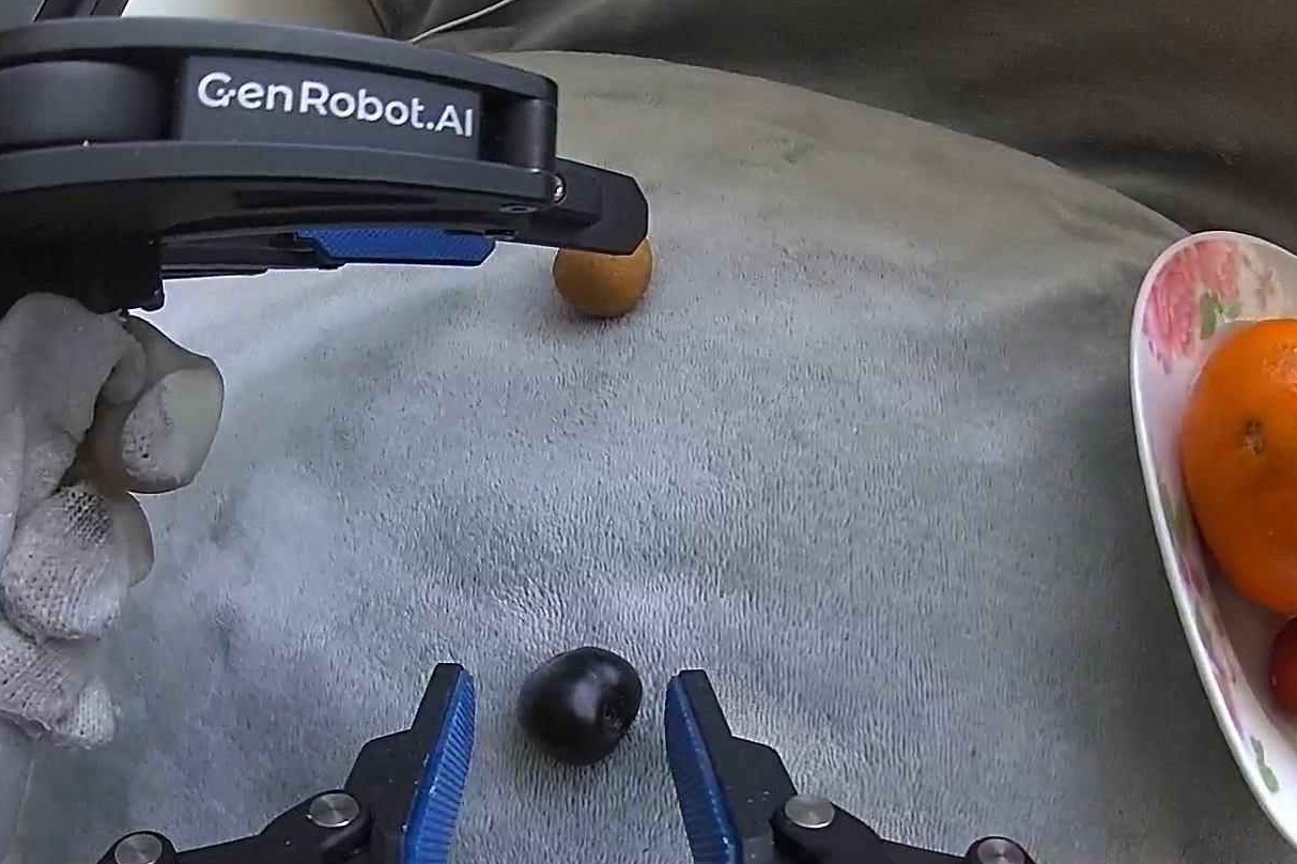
From the viewpoint of this photo, the small dark fruit is 12.1 cm away.
The physical width of the small dark fruit comes out to 2.2 cm.
